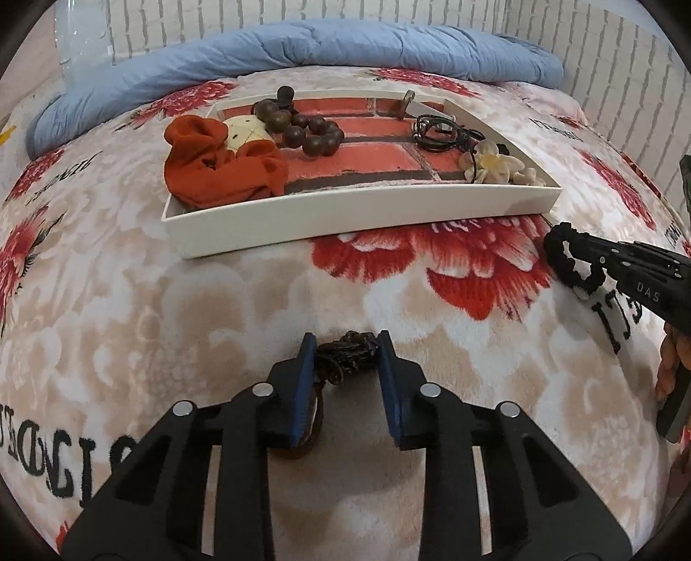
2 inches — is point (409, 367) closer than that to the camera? No.
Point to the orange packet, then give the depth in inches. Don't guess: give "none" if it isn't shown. none
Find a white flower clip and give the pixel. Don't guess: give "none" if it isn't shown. (492, 166)
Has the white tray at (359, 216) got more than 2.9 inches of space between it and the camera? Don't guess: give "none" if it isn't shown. Yes.
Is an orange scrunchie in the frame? Yes.
